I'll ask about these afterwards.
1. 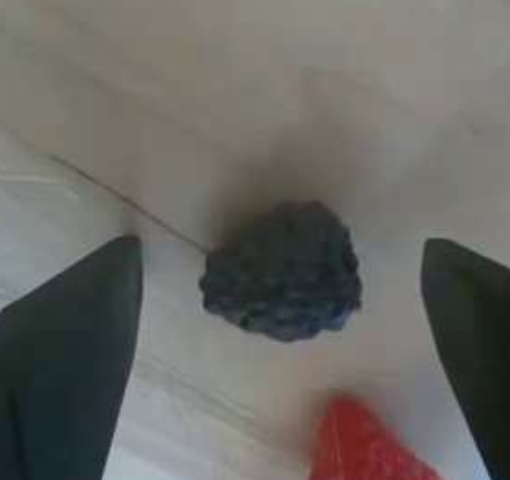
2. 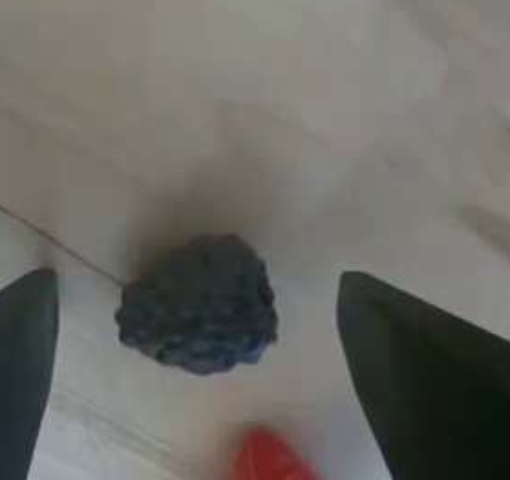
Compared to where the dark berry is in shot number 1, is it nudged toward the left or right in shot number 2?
left
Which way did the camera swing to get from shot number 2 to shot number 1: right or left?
left
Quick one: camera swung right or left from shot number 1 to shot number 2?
right
